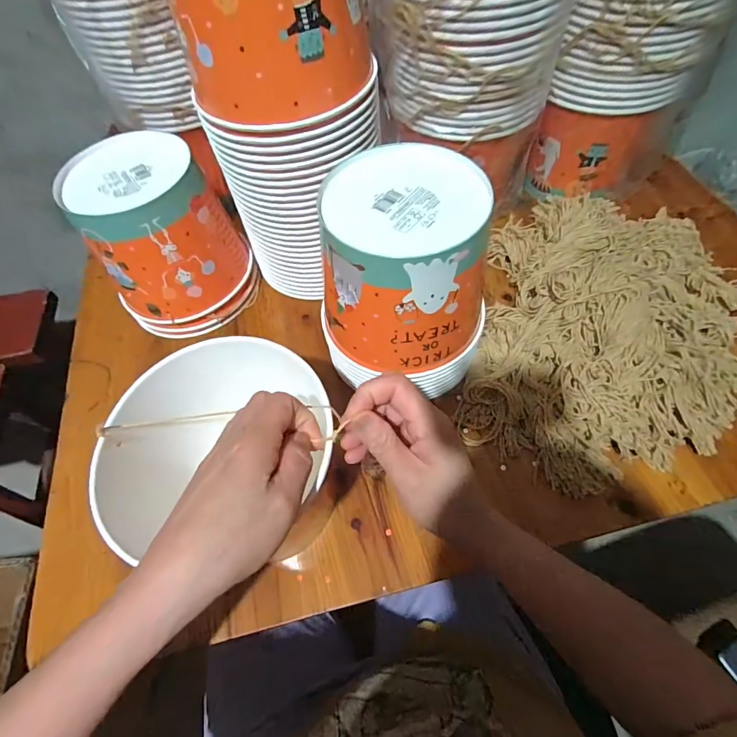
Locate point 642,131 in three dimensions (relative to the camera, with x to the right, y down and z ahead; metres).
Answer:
(0.314, -0.271, 0.472)

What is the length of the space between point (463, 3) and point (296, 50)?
0.15 meters

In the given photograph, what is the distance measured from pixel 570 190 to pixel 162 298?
51.4 centimetres

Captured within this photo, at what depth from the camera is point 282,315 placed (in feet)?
1.64

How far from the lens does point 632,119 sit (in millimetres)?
456

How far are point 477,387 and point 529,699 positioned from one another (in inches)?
11.21

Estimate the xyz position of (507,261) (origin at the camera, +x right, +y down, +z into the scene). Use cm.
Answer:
(17.1, -13.1, 50.5)

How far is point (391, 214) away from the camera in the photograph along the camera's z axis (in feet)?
1.03

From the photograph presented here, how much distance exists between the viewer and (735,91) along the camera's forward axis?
110.0 cm

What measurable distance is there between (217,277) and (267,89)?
0.676 feet

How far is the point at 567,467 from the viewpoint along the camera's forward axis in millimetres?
367

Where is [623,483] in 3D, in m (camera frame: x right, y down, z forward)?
(0.234, 0.105, 0.378)

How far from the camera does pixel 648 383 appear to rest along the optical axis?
36.1cm

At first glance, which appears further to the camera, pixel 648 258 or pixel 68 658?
pixel 648 258

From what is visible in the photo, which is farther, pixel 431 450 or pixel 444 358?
pixel 444 358

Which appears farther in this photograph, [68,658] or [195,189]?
[195,189]

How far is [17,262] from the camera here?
34.15 inches

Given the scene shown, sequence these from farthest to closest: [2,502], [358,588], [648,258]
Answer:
[2,502] > [648,258] > [358,588]

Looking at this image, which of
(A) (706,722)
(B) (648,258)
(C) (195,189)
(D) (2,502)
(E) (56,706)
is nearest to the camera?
(E) (56,706)

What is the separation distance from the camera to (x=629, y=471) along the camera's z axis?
37.8cm

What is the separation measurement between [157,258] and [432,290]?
0.906 ft

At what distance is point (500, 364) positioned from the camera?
1.394 feet

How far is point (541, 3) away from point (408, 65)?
0.395 feet
